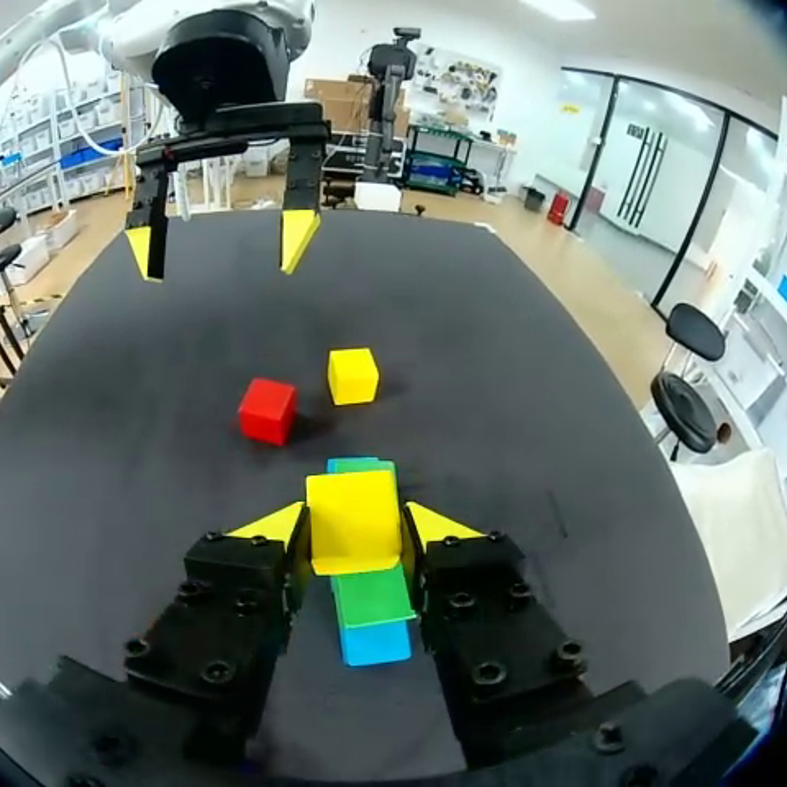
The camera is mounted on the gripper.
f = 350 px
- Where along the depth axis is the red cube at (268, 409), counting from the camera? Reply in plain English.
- The range from the camera to the red cube at (268, 409) is 21 centimetres.
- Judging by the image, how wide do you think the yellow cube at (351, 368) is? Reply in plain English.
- The physical width of the yellow cube at (351, 368) comes out to 4 centimetres.
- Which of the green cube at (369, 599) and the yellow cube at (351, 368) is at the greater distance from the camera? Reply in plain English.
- Of the green cube at (369, 599) and the yellow cube at (351, 368), the one farther from the camera is the yellow cube.
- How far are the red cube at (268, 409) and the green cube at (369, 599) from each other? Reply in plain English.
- The actual distance between the red cube at (268, 409) and the green cube at (369, 599) is close to 13 centimetres.
